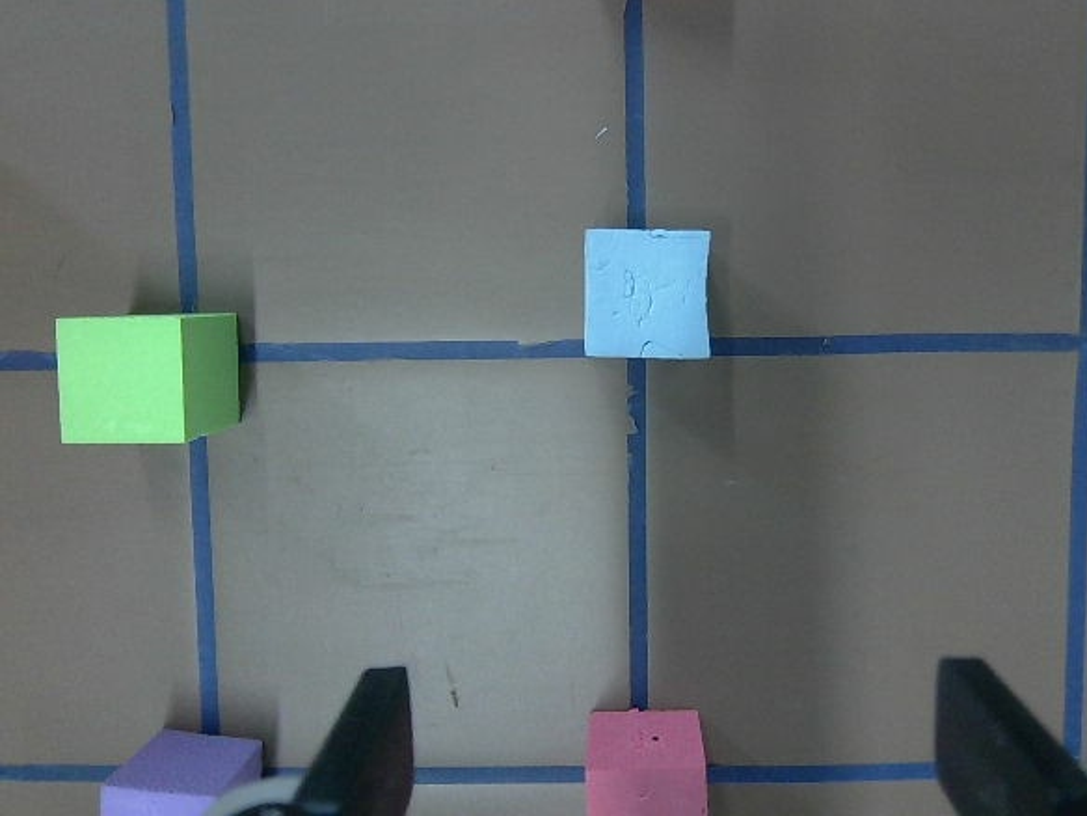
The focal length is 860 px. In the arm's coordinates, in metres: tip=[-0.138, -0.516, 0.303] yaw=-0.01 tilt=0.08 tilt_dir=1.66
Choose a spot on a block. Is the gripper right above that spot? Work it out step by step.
Block: pixel (142, 379)
Where the gripper would land: (633, 460)
Error right in the picture ≈ -0.233 m
Error up in the picture ≈ 0.052 m
Picture right, in the arm's axes = (cos(yaw), sin(yaw)) = (cos(-0.01), sin(-0.01)) = (1.000, -0.010)
Picture up, in the arm's axes = (-sin(yaw), cos(yaw)) = (0.010, 1.000)
Move = error right × picture right + error up × picture up = -0.233 × (1.000, -0.010) + 0.052 × (0.010, 1.000) = (-0.232, 0.054) m
Target = tip + move = (-0.138, -0.516) + (-0.232, 0.054) = (-0.370, -0.462) m
Length of the move = √((-0.232)² + 0.054²) = 0.238 m
Lined up (within 0.02 m)? 0.238 ≥ 0.02, so no
